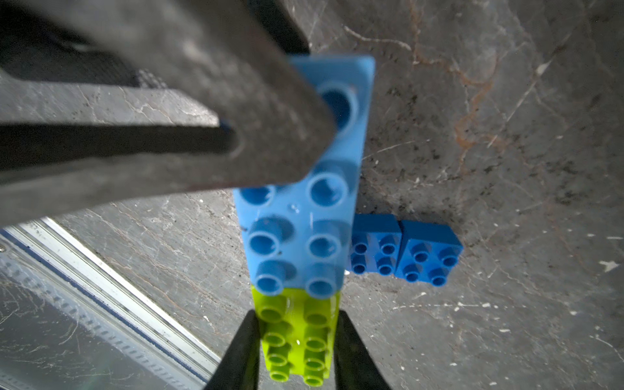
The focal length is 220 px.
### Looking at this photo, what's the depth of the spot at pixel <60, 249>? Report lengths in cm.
Around 21.1 centimeters.

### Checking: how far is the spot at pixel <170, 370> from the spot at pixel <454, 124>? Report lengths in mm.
That's roughly 415 millimeters.

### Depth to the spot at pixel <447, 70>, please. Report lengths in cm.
That's 10.4 centimeters.

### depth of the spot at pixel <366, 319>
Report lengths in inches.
The depth is 7.9 inches.

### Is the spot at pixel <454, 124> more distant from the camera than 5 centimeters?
Yes.

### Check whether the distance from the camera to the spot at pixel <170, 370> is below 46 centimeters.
Yes.

